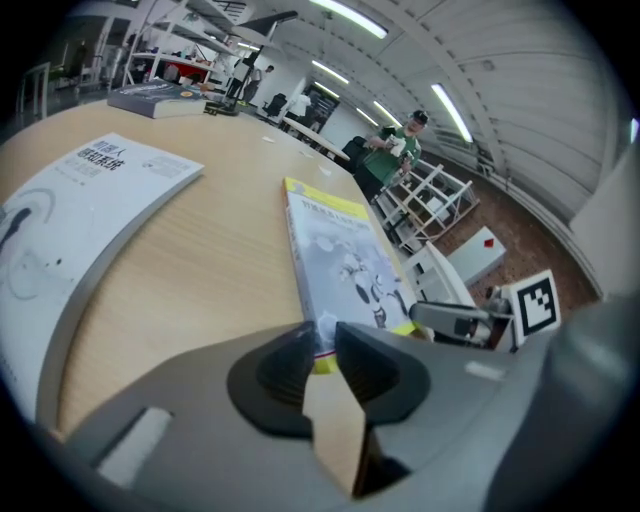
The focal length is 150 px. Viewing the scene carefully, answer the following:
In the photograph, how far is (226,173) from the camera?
0.573 feet

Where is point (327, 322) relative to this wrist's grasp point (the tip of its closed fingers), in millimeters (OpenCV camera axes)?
(-3, 6, 4)

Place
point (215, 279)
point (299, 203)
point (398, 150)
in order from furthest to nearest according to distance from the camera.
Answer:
1. point (398, 150)
2. point (299, 203)
3. point (215, 279)

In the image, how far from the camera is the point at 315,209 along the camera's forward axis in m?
0.213

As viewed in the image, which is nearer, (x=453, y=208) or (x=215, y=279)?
(x=215, y=279)

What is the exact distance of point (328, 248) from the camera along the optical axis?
0.572ft

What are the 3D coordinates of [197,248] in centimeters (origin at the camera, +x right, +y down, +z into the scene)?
(-9.6, -0.1, 9.7)

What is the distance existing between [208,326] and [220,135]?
371 mm

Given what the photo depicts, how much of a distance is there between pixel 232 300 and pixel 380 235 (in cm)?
35.9

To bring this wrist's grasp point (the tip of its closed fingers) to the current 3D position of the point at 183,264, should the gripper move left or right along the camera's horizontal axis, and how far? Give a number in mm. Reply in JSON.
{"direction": "left", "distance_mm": 105}

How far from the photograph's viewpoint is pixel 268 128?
497 millimetres

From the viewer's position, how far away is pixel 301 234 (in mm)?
164

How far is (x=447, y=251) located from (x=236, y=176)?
3.519 meters

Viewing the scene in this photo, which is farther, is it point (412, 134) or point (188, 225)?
point (412, 134)

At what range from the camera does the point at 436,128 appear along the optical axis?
248.7 centimetres

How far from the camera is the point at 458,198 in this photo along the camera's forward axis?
2.254m

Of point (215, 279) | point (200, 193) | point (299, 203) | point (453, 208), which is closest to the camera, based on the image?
point (215, 279)

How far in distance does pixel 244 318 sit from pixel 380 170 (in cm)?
159.3

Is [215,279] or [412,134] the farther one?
[412,134]

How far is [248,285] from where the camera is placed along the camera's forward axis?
10.4cm

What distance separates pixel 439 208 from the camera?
7.913 ft

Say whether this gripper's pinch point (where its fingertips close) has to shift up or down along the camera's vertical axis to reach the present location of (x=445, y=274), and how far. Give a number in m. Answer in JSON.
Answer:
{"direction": "down", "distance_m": 0.102}

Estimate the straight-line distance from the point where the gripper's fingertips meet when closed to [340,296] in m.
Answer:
0.032

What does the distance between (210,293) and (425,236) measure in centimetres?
360.7

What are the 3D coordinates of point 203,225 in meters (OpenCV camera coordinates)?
(-0.103, -0.021, 0.111)

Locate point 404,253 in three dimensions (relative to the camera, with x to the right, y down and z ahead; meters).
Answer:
(1.709, 0.087, 2.871)

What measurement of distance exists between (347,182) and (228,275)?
56.3 cm
